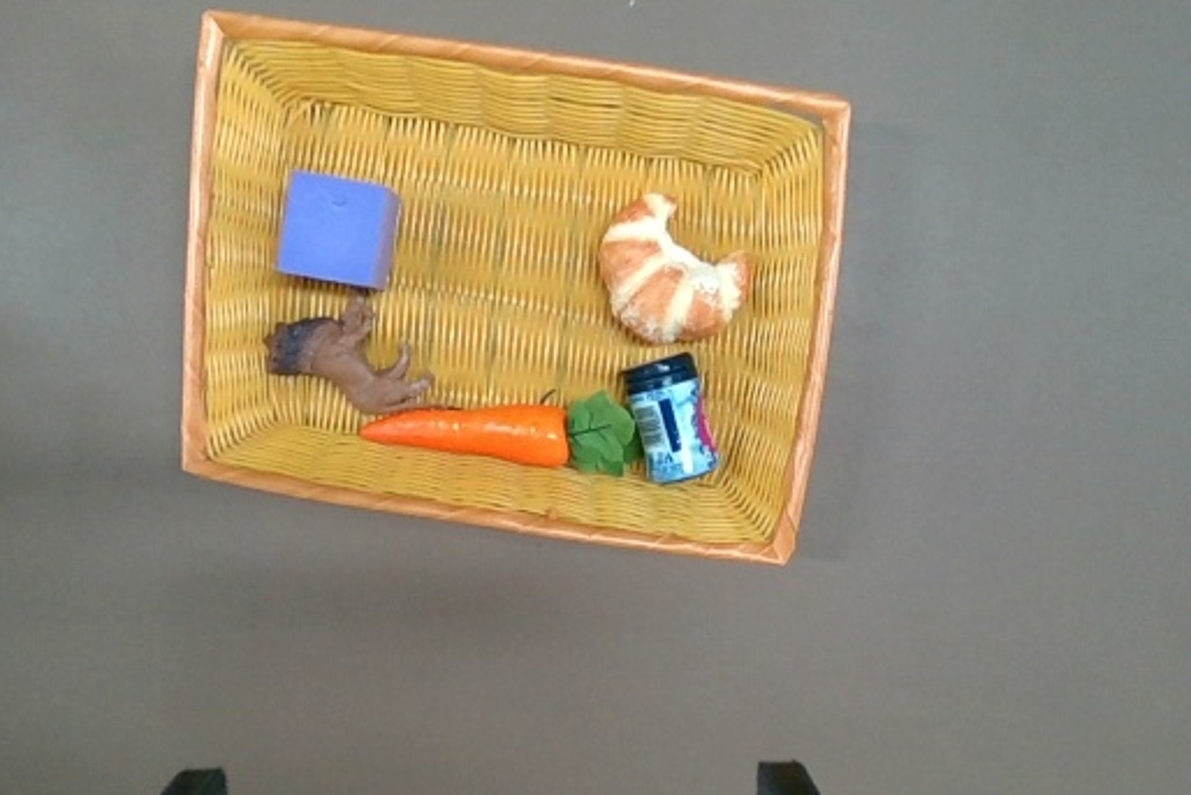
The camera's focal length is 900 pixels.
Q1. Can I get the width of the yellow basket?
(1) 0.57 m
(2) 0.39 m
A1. 2

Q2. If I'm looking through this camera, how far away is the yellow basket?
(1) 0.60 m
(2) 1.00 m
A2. 1

